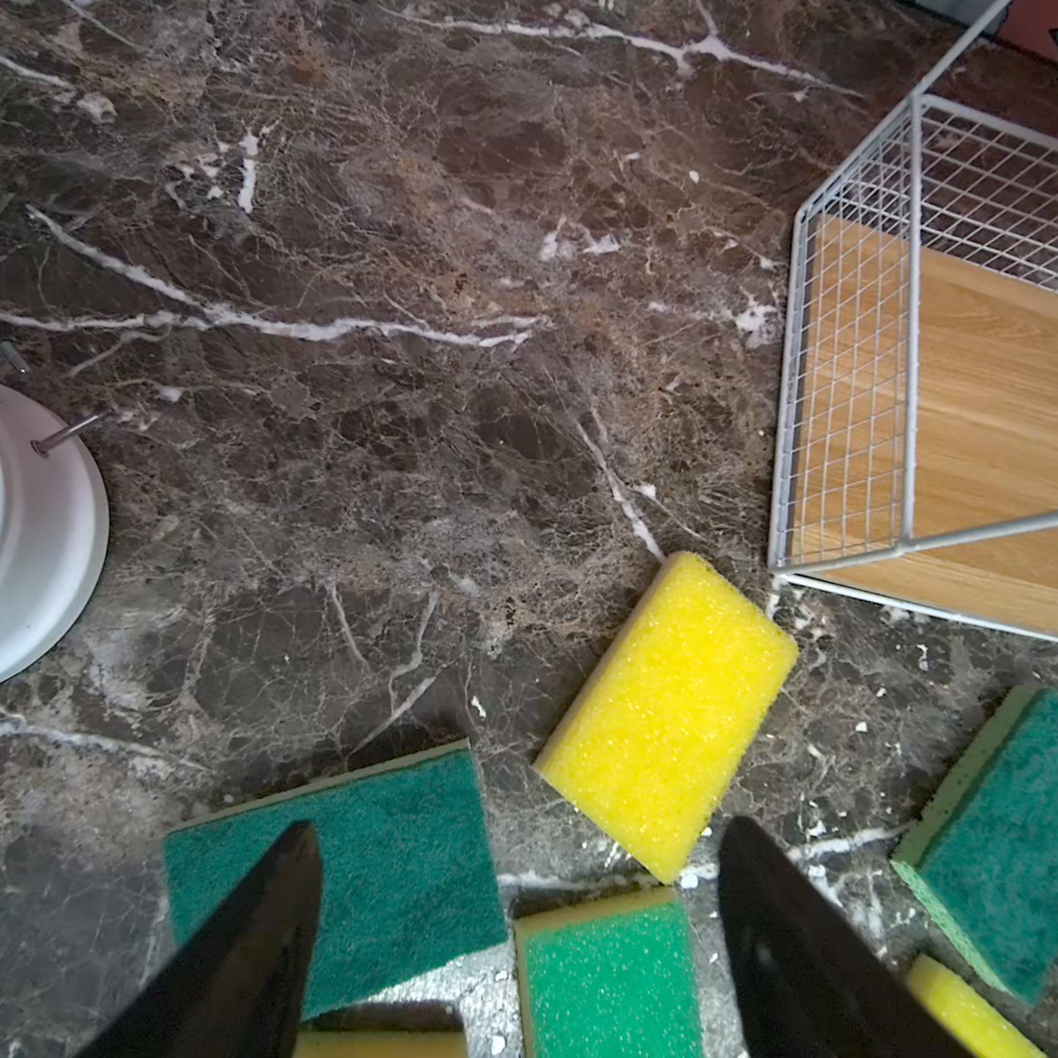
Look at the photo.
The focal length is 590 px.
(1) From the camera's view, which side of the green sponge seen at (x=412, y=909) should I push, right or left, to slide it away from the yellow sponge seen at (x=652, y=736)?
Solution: Right.
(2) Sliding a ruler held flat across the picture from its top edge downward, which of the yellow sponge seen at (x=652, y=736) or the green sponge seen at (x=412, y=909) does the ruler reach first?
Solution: The yellow sponge.
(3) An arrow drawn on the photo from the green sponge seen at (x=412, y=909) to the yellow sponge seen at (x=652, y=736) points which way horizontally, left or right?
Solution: Right.
